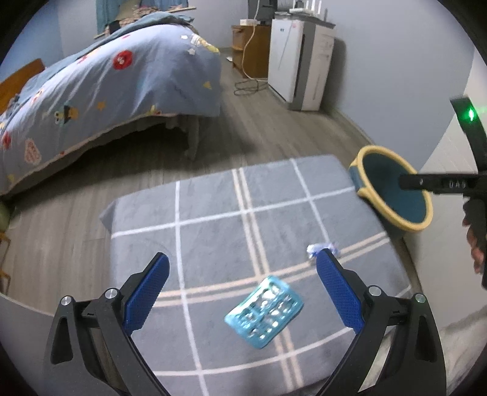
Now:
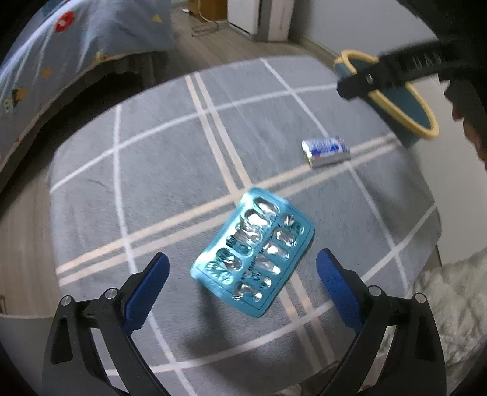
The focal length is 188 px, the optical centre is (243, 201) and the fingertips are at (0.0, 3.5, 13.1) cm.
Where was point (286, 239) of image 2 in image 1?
[284, 307]
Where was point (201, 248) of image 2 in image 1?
[233, 306]
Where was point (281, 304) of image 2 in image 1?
[274, 344]
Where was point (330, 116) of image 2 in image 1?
[334, 222]
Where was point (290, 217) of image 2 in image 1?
[289, 295]
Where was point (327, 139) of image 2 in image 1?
[326, 243]
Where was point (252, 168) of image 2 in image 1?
[272, 261]
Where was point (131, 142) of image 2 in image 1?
[190, 223]
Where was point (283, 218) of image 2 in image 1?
[285, 296]
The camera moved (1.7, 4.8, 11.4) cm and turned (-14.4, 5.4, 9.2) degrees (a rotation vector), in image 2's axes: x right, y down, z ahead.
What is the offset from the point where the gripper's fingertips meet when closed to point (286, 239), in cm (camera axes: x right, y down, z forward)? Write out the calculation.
Same point in image 1: (284, 307)
Lens distortion: too large to triangulate
Depth by eye ~ 15.4 cm
Right of the camera ~ 3.7 cm
Down from the camera ~ 3.2 cm
Offset = (right, down, depth) - fingertips = (3.7, 3.2, 15.4) - (0.0, 3.5, 13.1) = (3.7, -0.3, 2.3) cm
Would the fingertips close on that exact spot? no
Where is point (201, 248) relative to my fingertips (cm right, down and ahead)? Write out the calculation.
Same point in image 1: (233, 306)
Lens distortion: too large to triangulate
Depth by eye ~ 15.8 cm
Right of the camera ~ -3.6 cm
Down from the camera ~ 4.1 cm
Offset = (right, down, depth) - fingertips = (-3.6, 4.1, 15.8) - (0.0, 3.5, 13.1) = (-3.6, 0.6, 2.7) cm
Would the fingertips close on that exact spot? no
